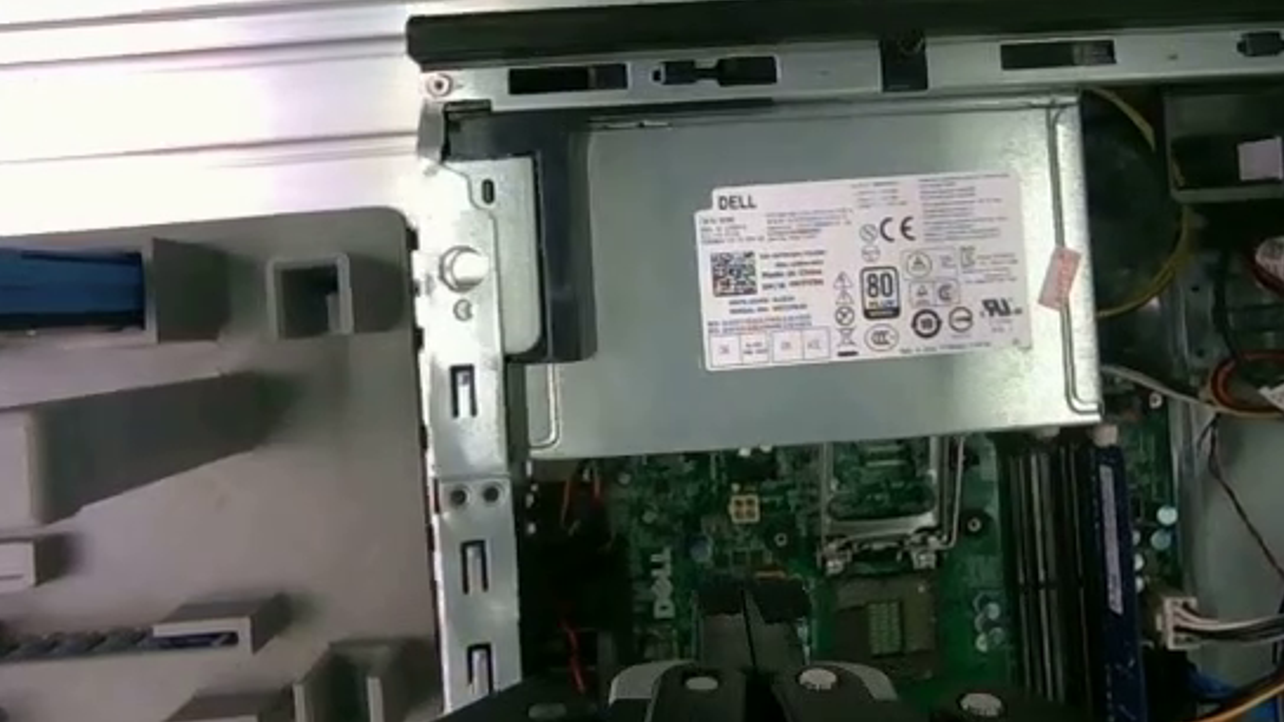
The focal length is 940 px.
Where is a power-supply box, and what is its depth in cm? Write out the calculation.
Pixel: (808, 277)
Edges: (593, 287), (1085, 256)
Apparent size = √((1085 − 593)² + (287 − 256)²) = 493 px
Actual size ≈ 11.7 cm
Distance = focal length × actual size ÷ apparent size = 940 × 11.7 ÷ 493 = 22.3 cm
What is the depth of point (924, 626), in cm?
35.5
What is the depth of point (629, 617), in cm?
35.3
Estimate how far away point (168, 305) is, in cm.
33.7
